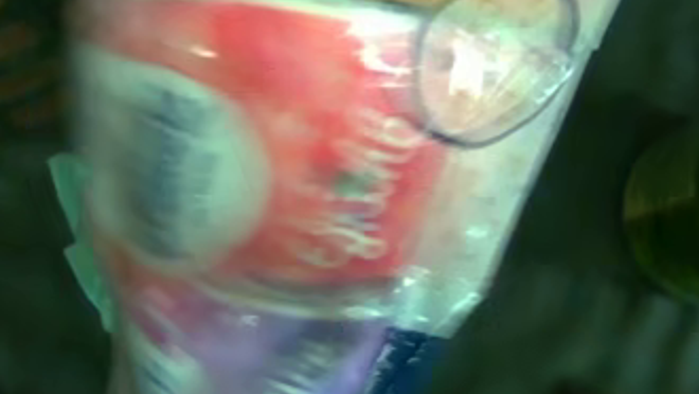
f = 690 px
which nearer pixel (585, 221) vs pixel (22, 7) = Pixel (22, 7).
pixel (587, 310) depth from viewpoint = 261 mm.
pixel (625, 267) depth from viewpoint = 264 mm.
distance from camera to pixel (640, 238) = 255 mm.
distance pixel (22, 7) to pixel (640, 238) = 216 mm.
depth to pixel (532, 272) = 261 mm.
